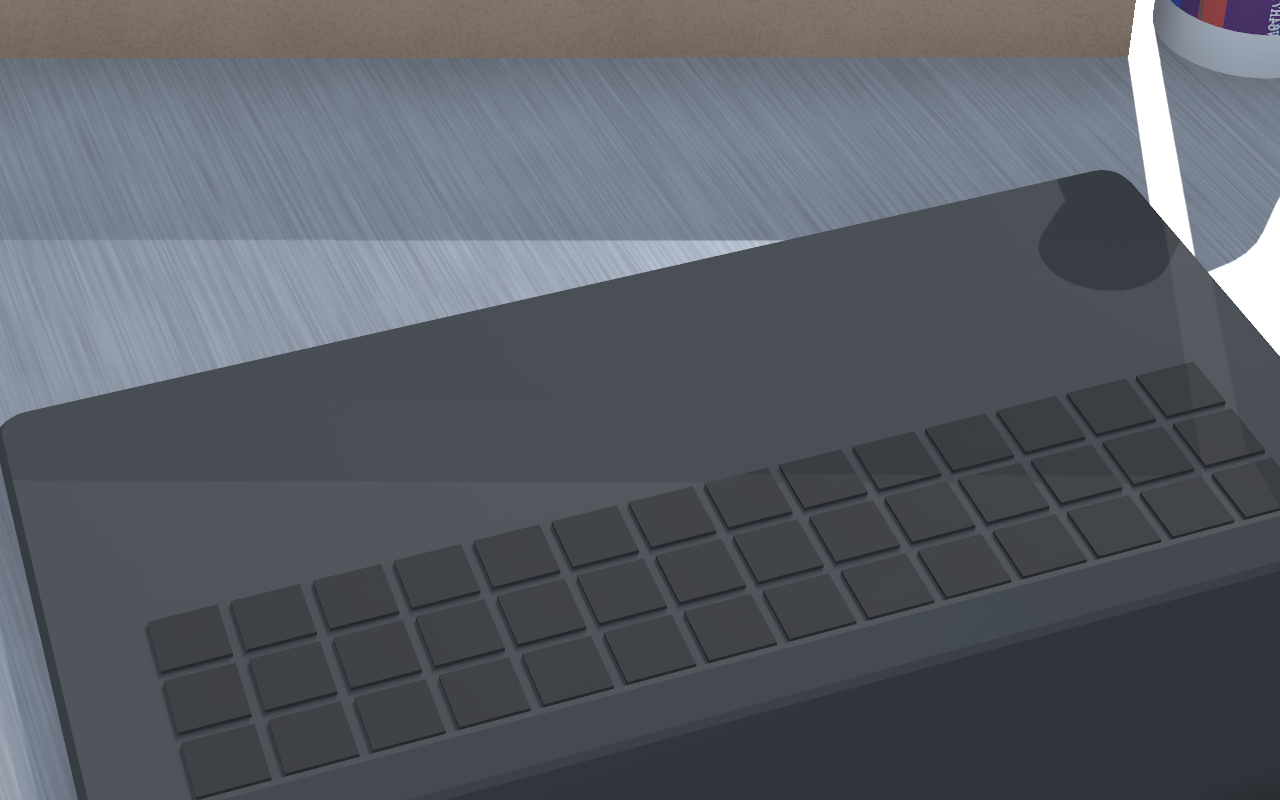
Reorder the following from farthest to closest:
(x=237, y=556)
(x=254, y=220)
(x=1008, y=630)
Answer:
1. (x=254, y=220)
2. (x=237, y=556)
3. (x=1008, y=630)

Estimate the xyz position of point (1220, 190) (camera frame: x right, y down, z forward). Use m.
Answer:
(0.162, -0.059, 0.699)

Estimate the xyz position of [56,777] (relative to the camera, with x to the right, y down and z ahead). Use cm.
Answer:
(-12.7, 8.2, 54.2)

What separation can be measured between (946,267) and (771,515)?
107mm

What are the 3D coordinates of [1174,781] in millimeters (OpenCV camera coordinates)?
(99, 71, 463)

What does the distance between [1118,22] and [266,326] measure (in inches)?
10.68

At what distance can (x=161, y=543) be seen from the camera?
22.82 inches

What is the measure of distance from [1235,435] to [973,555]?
78 millimetres

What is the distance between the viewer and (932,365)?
624mm

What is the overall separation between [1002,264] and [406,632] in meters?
0.198

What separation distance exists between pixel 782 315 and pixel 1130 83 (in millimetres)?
164

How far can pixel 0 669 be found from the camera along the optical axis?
0.567 m

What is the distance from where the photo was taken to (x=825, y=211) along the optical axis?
0.694 meters

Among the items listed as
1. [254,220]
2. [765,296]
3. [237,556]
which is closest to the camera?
[237,556]

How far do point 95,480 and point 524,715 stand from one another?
309 millimetres

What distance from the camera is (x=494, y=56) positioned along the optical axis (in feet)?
2.476

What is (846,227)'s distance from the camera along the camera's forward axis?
66.8 cm

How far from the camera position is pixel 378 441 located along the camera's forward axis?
1.987 ft

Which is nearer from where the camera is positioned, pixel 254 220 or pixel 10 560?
pixel 10 560

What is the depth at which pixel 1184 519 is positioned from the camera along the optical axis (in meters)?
0.580

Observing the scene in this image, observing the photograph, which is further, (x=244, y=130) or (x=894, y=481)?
(x=244, y=130)

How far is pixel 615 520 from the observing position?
1.909 feet
